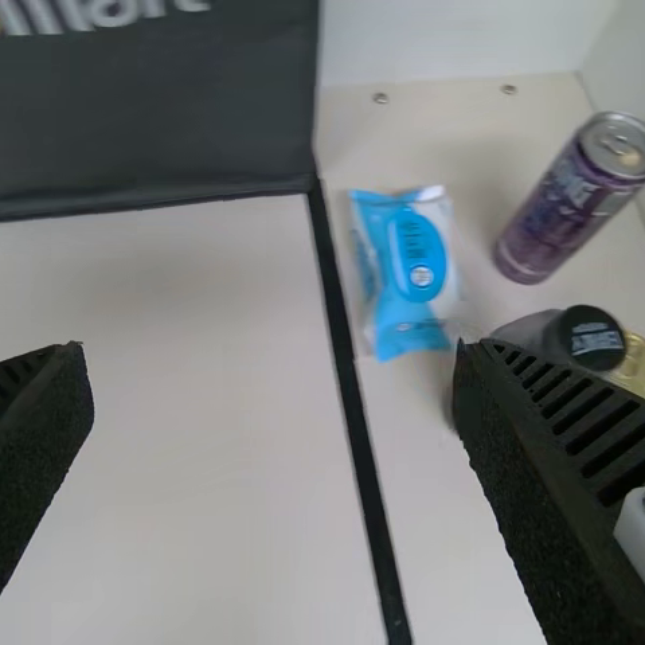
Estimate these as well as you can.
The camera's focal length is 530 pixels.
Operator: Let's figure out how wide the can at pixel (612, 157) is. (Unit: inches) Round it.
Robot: About 2 inches.
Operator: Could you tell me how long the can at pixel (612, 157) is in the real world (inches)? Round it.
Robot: About 6 inches.
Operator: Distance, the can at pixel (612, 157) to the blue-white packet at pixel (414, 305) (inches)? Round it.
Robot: About 6 inches.
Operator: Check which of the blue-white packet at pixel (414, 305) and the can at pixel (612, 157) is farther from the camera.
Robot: The blue-white packet.
